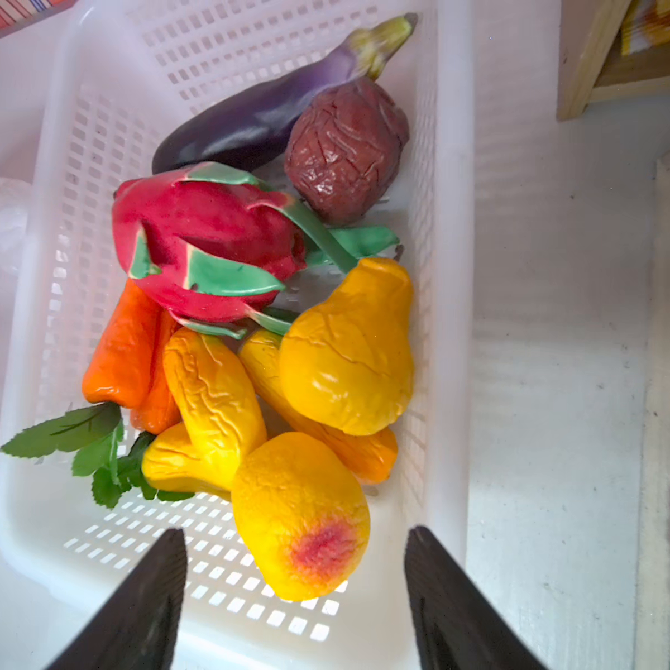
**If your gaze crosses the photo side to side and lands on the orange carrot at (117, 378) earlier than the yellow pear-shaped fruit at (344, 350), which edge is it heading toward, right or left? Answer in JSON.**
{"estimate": "right"}

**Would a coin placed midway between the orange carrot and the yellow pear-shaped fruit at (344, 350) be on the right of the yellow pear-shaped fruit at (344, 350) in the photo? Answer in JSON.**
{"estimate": "no"}

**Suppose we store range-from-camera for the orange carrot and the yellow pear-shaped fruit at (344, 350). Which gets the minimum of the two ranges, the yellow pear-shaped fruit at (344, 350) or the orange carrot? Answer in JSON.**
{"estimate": "the yellow pear-shaped fruit"}

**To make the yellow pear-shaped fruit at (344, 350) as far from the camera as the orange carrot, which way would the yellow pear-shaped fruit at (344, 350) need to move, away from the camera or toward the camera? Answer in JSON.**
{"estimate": "away from the camera"}

